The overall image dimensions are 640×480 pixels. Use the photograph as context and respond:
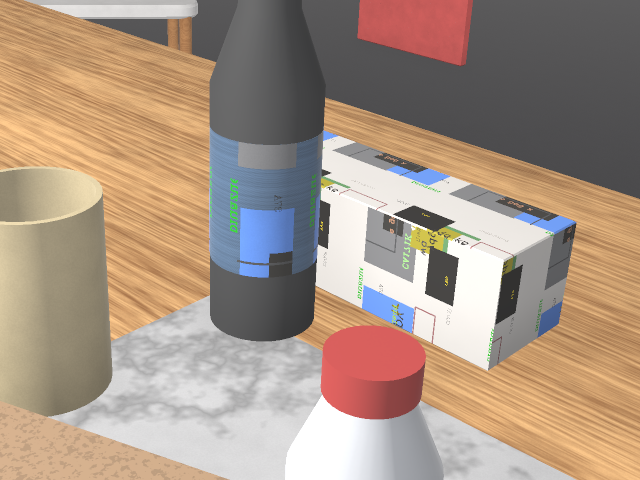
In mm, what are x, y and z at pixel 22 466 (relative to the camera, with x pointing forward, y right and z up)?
(403, -122, -93)

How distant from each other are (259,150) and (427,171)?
0.145 metres

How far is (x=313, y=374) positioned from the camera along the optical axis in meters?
0.513

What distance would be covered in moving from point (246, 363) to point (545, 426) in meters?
0.157

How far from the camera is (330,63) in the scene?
3449 mm

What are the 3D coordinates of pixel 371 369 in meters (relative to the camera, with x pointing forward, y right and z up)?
(0.276, 0.015, -0.037)

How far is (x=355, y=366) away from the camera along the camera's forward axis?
0.277 metres

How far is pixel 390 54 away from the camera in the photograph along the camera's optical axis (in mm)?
3595

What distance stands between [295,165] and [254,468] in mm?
153

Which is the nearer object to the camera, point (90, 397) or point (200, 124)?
point (90, 397)

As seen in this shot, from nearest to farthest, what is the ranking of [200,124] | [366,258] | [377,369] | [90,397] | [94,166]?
[377,369] → [90,397] → [366,258] → [94,166] → [200,124]

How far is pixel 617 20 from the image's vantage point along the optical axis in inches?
168.43

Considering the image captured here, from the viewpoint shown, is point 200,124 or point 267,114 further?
point 200,124

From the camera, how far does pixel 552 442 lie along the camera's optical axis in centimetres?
47.1

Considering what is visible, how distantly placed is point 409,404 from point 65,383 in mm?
238

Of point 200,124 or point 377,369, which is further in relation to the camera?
point 200,124

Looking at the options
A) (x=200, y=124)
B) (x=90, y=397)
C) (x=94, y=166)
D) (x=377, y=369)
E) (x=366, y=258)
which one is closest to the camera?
(x=377, y=369)

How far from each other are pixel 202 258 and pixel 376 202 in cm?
13.4

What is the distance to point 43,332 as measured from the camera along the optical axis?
1.474ft

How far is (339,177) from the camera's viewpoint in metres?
0.583

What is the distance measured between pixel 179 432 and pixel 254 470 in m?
0.045

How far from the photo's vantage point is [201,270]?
2.006 feet

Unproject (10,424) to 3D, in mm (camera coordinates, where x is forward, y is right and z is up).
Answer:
(427, -135, -80)
